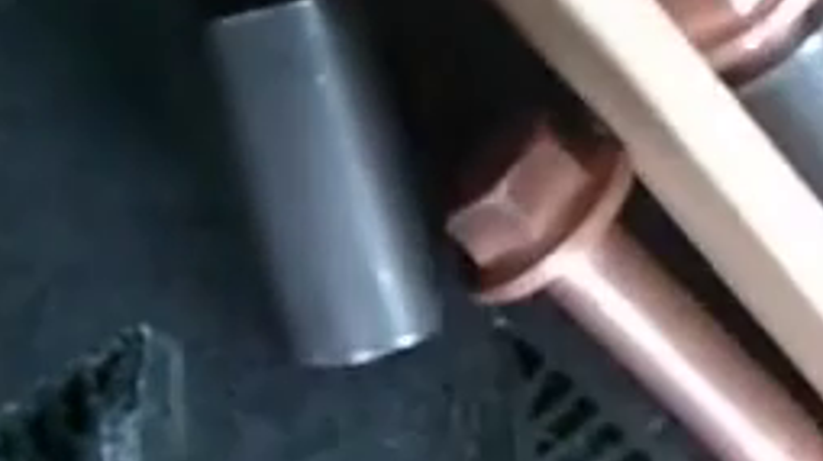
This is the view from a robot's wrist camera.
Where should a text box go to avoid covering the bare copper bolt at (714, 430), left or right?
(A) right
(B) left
B
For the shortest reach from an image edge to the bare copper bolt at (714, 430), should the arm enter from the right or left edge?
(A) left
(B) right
B
